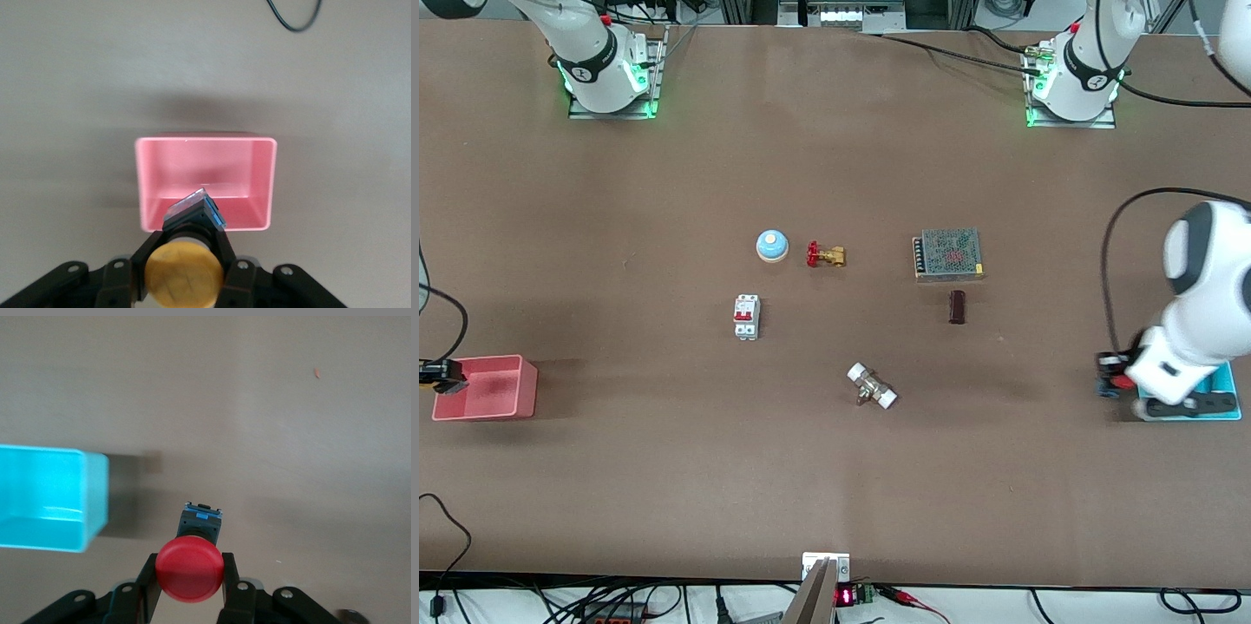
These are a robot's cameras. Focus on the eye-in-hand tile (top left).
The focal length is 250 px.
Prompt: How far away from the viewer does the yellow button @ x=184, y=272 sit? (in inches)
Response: 4.6 inches, roughly.

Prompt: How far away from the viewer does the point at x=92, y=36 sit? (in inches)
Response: 11.3 inches, roughly.

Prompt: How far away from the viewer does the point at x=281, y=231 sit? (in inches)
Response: 14.5 inches, roughly.

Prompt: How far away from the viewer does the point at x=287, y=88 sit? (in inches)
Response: 12.4 inches, roughly.

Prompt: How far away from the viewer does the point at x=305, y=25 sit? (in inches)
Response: 11.7 inches, roughly.

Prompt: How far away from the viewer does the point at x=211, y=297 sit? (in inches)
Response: 4.7 inches, roughly.

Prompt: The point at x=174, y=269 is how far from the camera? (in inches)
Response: Depth: 4.7 inches.

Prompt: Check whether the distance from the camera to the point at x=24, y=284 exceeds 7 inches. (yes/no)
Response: Yes

